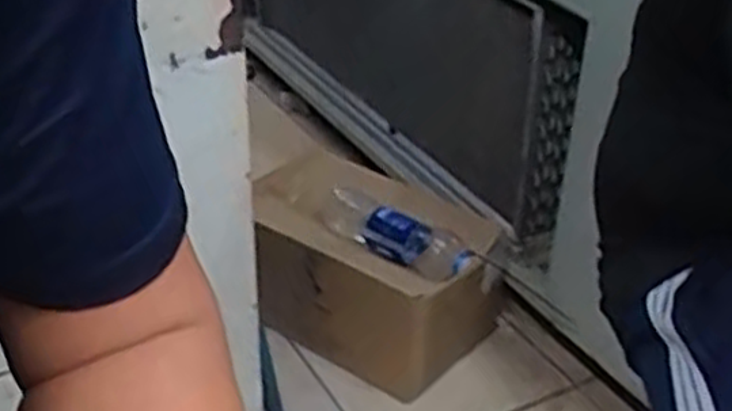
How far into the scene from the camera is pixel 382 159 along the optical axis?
2.116 meters

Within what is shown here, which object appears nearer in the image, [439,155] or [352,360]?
[352,360]

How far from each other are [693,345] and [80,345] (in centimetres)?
40.0

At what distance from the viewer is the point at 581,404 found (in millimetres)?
1599

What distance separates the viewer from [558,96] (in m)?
1.545

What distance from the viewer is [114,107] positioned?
0.328 meters

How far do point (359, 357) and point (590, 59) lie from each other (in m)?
0.624

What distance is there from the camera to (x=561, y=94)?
1.542 metres

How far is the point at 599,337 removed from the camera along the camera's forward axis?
1400 millimetres

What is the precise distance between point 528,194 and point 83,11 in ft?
4.714

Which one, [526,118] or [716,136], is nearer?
[716,136]

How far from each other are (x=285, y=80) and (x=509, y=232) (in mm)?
926

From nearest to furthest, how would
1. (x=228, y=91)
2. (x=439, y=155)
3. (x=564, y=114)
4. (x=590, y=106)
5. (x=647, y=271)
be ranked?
(x=647, y=271) < (x=228, y=91) < (x=590, y=106) < (x=564, y=114) < (x=439, y=155)

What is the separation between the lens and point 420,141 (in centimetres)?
206.6

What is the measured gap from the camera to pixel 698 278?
0.618 m

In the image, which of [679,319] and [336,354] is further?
[336,354]

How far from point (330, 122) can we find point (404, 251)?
74.9 cm

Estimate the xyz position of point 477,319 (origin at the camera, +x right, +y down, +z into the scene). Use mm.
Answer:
(181, 186, 1493)

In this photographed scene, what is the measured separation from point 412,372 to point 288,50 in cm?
117.8

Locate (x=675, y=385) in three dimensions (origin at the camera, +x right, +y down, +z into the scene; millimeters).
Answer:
(209, 122, 612)

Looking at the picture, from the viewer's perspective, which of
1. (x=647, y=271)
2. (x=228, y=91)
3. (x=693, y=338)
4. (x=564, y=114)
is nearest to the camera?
(x=693, y=338)

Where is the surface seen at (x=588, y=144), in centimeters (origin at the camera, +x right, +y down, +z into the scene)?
(33.0, -9.1, 135.9)

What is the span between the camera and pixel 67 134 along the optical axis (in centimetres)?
30.7
